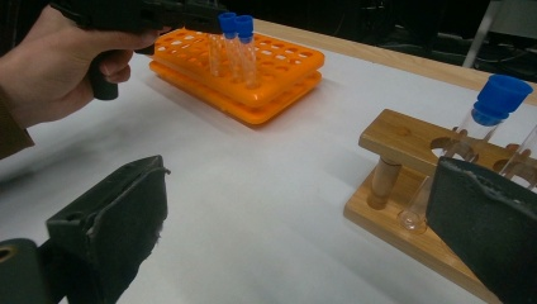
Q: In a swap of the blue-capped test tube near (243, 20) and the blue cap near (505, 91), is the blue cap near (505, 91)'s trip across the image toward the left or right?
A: left
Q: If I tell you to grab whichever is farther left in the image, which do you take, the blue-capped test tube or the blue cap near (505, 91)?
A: the blue-capped test tube
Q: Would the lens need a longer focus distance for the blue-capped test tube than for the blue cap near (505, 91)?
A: yes
